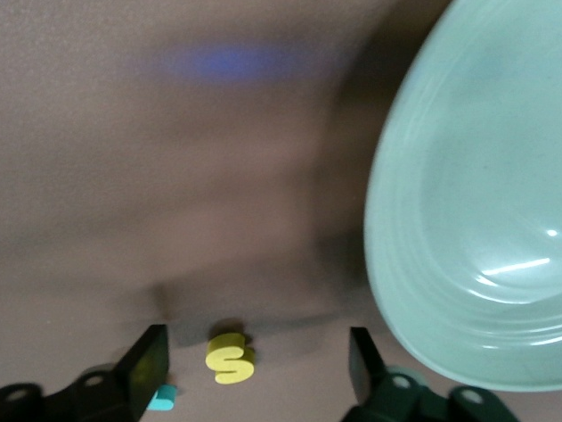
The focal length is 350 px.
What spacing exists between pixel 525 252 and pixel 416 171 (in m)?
0.07

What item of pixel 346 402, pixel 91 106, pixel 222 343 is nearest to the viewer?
pixel 91 106

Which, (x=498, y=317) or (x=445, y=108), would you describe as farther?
(x=498, y=317)

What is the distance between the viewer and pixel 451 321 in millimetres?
151

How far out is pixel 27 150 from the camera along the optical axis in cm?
11.4

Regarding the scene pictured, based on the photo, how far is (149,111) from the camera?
112 millimetres

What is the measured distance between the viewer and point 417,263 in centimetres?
13.8

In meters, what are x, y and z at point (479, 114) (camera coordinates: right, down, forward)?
(0.069, -0.033, 0.118)

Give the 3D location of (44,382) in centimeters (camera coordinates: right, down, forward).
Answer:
(-11.1, 8.0, 16.1)

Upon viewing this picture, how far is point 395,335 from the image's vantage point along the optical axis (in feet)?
0.42

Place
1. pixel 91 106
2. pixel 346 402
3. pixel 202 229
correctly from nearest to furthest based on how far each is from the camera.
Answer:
pixel 91 106 < pixel 202 229 < pixel 346 402

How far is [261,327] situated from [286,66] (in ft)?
0.37

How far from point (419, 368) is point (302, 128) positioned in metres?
0.14

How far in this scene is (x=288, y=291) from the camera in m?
0.15

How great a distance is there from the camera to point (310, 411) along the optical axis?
190 millimetres

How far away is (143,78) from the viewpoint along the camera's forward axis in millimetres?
108

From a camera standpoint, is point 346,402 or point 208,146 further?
point 346,402

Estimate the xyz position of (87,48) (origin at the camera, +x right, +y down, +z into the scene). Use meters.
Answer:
(-0.058, -0.048, 0.103)

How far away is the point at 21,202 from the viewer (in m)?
0.12

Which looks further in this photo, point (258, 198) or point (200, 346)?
point (200, 346)

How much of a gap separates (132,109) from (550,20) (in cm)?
13.5

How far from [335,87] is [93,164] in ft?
0.28

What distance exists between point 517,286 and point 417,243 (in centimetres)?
6.0
